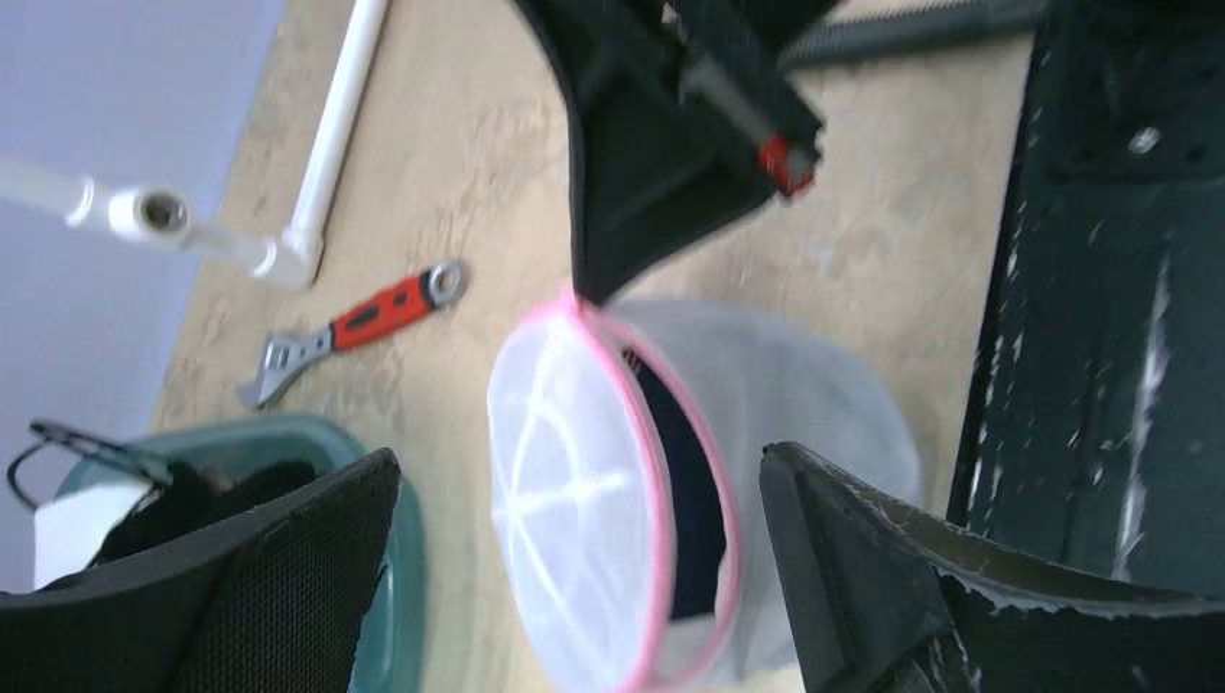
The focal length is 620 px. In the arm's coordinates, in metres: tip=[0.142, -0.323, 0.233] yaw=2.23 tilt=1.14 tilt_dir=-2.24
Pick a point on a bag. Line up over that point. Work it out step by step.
Bag: at (649, 390)
Going straight down, the gripper lands at: (684, 472)
Offset right in the image ≈ -0.011 m
Offset up in the image ≈ 0.028 m
Image right, in the arm's axes = (cos(yaw), sin(yaw)) = (cos(2.23), sin(2.23)) = (-0.612, 0.790)
Image up, in the arm's axes = (-sin(yaw), cos(yaw)) = (-0.790, -0.612)
Move = offset right * image right + offset up * image up = -0.011 * (-0.612, 0.790) + 0.028 * (-0.790, -0.612) = (-0.015, -0.026) m
Goal = tip + move = (0.142, -0.323) + (-0.015, -0.026) = (0.127, -0.349) m
Distance to move = sqrt((-0.015)^2 + (-0.026)^2) = 0.030 m
Lined up before moving (within 0.02 m)? 0.030 >= 0.02, so no
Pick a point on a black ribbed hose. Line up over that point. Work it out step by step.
Black ribbed hose: at (933, 28)
Going straight down, the gripper lands at: (684, 472)
Offset right in the image ≈ 0.101 m
Offset up in the image ≈ 0.249 m
Image right, in the arm's axes = (cos(yaw), sin(yaw)) = (cos(2.23), sin(2.23)) = (-0.612, 0.790)
Image up, in the arm's axes = (-sin(yaw), cos(yaw)) = (-0.790, -0.612)
Move = offset right * image right + offset up * image up = 0.101 * (-0.612, 0.790) + 0.249 * (-0.790, -0.612) = (-0.259, -0.073) m
Goal = tip + move = (0.142, -0.323) + (-0.259, -0.073) = (-0.117, -0.396) m
Distance to move = sqrt((-0.259)^2 + (-0.073)^2) = 0.269 m
Lined up before moving (within 0.02 m)? 0.269 >= 0.02, so no
